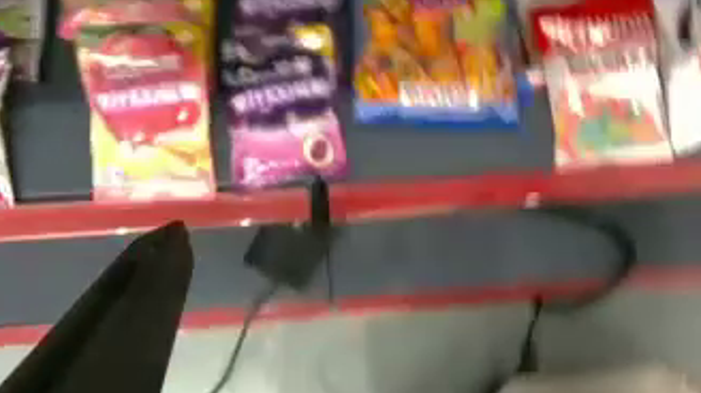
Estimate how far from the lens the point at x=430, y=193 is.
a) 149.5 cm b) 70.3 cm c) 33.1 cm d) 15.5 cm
b

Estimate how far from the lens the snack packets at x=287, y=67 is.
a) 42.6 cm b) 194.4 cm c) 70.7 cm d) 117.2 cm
c

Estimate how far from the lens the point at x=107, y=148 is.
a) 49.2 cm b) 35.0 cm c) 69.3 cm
c

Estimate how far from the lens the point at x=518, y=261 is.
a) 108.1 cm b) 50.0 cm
a

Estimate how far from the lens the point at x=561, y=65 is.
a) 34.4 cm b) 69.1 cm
b

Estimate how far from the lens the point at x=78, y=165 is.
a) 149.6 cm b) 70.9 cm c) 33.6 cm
b

